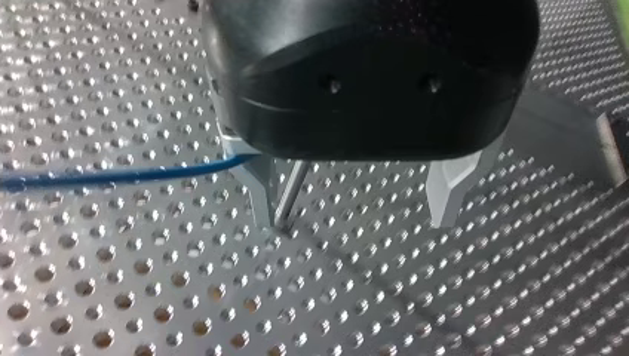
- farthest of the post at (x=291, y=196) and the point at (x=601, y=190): point at (x=601, y=190)
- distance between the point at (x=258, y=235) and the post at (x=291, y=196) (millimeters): 32
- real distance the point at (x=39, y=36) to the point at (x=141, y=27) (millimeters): 71
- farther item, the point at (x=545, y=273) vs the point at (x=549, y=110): point at (x=549, y=110)
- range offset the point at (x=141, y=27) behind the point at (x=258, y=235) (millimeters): 82
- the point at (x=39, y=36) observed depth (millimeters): 312
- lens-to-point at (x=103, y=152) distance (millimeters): 271
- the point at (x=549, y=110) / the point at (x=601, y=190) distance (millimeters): 101
